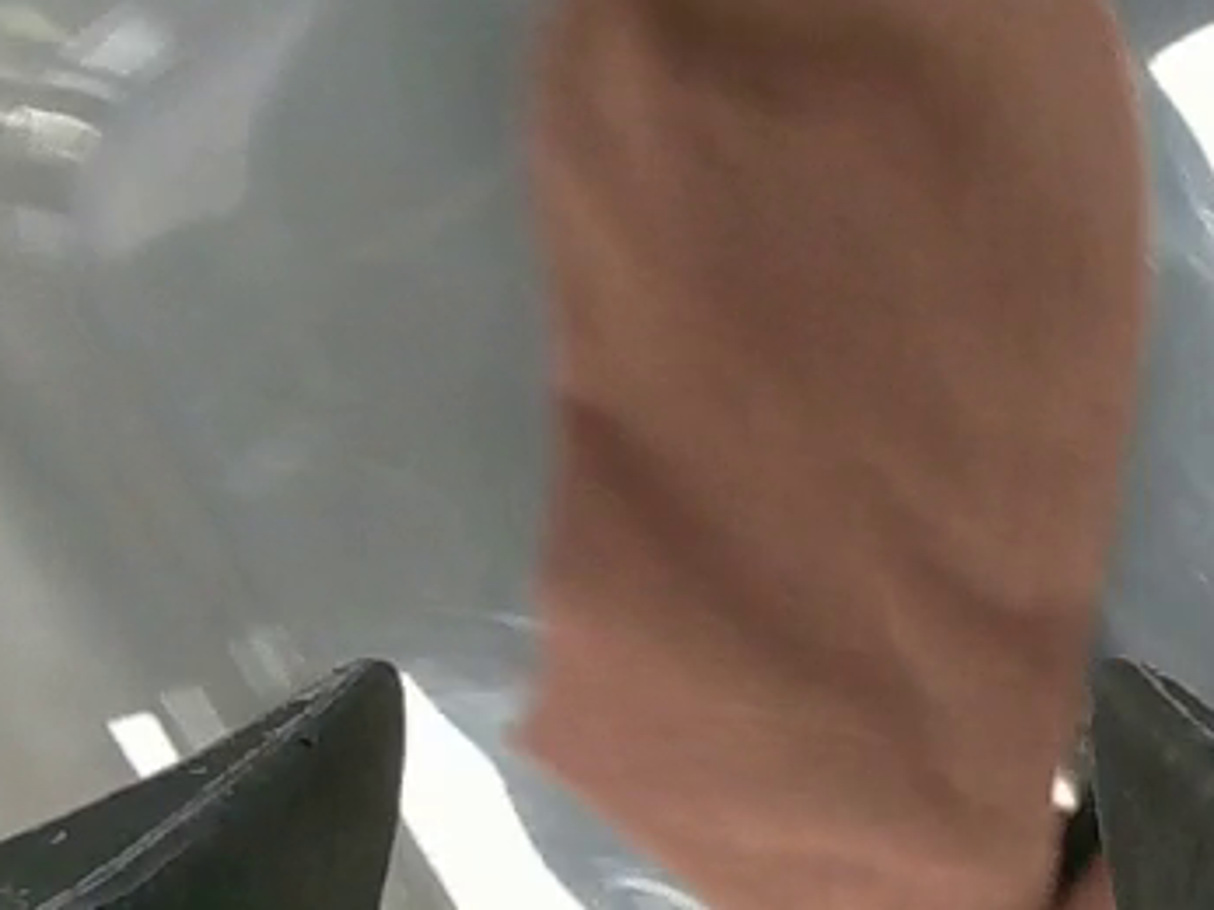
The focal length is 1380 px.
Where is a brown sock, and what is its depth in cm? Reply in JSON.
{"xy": [837, 166], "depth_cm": 17.6}
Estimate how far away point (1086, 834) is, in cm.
19.4
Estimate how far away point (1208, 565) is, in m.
0.185
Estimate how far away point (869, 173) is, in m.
0.175
